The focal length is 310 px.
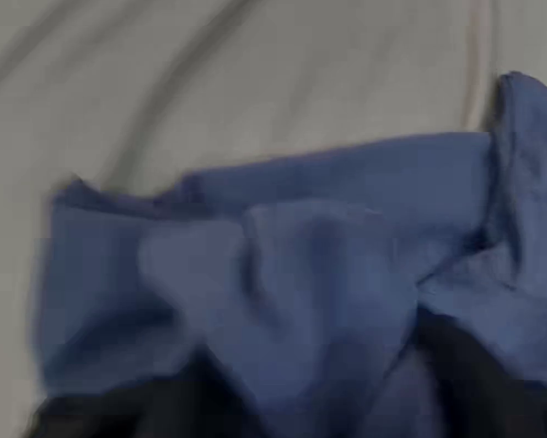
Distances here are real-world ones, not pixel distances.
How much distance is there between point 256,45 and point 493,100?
0.153m

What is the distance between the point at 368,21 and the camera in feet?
0.518

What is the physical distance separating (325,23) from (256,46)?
44 millimetres

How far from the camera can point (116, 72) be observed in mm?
145

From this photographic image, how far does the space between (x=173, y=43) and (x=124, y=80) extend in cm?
3.3

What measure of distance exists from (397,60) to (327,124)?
2.46 inches

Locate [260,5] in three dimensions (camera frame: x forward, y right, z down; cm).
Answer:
(15.6, -1.4, -12.2)

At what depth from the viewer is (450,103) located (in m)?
0.154

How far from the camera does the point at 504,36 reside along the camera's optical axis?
0.164 m

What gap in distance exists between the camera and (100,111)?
0.142 m

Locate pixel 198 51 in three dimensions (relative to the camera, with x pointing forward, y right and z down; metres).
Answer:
(0.150, -0.044, -0.086)

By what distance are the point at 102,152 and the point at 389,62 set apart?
0.532ft

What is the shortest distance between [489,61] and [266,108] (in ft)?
0.523

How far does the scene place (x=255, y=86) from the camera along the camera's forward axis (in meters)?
0.148

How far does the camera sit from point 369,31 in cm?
15.7

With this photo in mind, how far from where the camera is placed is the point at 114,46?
0.148 m

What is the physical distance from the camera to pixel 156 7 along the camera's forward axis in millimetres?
153

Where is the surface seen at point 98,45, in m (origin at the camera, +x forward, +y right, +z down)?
(0.147, -0.107, -0.091)
